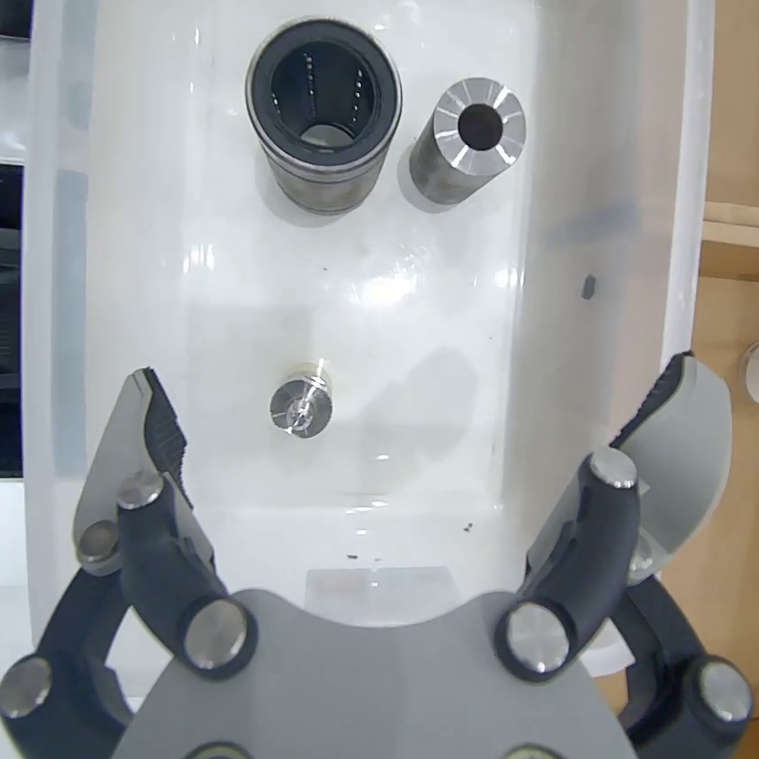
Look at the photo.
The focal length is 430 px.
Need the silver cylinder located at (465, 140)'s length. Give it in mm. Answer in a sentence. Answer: End to end, the silver cylinder located at (465, 140) spans about 57 mm.
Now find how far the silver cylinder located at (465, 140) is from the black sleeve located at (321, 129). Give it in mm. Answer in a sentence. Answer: The real-world distance between the black sleeve located at (321, 129) and the silver cylinder located at (465, 140) is approximately 68 mm.
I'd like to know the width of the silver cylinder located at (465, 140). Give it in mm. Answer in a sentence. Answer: The real width of the silver cylinder located at (465, 140) is roughly 37 mm.
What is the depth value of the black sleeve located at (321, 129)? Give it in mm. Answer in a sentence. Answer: The black sleeve located at (321, 129) appears at a camera distance of 196 mm.
